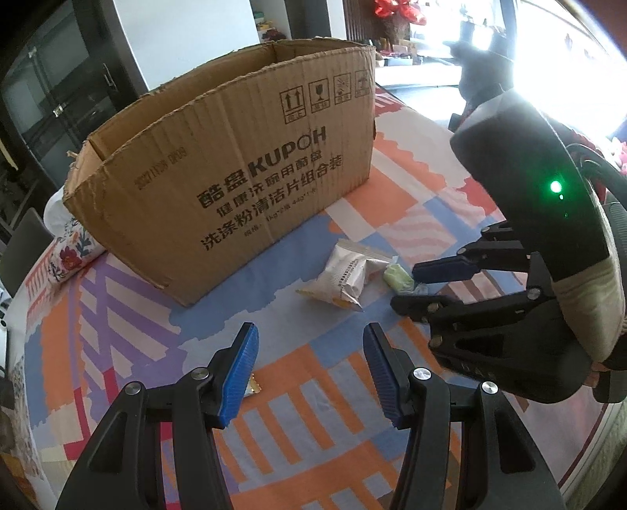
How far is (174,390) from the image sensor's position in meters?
0.06

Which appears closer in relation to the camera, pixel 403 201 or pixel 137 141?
pixel 137 141

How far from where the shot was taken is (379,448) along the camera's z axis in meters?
0.13

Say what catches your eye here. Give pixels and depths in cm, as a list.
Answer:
- patterned tablecloth (337,376): 15.8 cm
- green candy (397,277): 17.9 cm
- open-topped cardboard box (235,173): 13.8 cm

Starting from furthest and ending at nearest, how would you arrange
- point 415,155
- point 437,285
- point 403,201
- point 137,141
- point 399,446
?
point 415,155 > point 403,201 > point 437,285 > point 399,446 > point 137,141

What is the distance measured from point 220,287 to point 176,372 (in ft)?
0.29

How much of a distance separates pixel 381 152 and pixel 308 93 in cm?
17.9

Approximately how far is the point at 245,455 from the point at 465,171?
376 mm

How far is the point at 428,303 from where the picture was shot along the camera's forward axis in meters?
0.14

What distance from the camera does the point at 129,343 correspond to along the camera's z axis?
0.617 feet

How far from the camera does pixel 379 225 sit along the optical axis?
0.22m

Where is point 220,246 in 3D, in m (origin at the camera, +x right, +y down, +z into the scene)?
(-0.068, -0.016, 0.174)

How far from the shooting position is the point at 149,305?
20.7 centimetres

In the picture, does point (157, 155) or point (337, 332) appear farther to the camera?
point (337, 332)

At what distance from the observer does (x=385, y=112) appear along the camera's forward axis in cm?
33.4

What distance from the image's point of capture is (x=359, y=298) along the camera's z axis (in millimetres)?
185

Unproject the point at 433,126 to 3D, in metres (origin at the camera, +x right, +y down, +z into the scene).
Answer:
(0.197, -0.225, 0.303)

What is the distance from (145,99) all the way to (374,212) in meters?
0.26
